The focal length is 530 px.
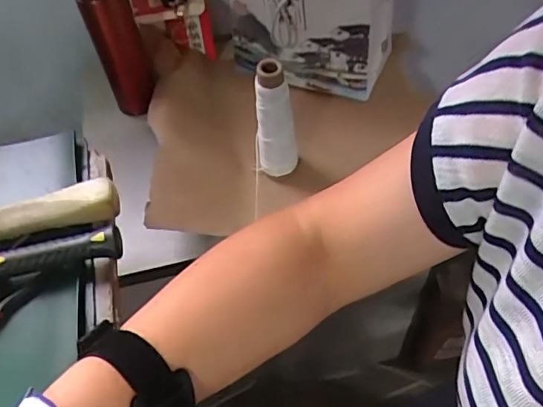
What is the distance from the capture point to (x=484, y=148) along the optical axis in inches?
10.40

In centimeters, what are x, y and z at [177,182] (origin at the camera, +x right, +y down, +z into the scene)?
(-16.2, -3.6, 90.8)

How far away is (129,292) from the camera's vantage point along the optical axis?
2.264ft

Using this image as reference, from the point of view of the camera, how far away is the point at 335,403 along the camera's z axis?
1.218m

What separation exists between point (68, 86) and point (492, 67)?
0.686m

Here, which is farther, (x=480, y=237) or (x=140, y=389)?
(x=480, y=237)

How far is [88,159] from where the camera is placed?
557mm

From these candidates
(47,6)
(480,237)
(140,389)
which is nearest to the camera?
(140,389)

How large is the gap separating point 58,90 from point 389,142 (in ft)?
1.776

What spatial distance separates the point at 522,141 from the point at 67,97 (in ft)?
2.469

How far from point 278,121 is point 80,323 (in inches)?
13.83

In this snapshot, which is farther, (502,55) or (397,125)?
(397,125)

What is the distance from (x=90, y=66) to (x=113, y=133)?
8.61 inches

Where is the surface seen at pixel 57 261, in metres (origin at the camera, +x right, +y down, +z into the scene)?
(-0.186, 0.051, 0.461)

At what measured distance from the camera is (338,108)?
0.819 metres

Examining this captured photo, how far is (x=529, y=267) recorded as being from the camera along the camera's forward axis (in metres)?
0.255

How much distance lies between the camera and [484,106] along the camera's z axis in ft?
0.863

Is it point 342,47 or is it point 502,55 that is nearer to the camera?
point 502,55

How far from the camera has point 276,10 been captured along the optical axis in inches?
29.87

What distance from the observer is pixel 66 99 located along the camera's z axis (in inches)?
33.70

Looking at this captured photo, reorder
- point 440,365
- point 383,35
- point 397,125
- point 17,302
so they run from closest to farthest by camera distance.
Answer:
point 17,302, point 383,35, point 397,125, point 440,365

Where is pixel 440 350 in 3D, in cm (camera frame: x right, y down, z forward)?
(35.5, 30.9, 110.9)

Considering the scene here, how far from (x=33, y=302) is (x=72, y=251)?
5.5 cm
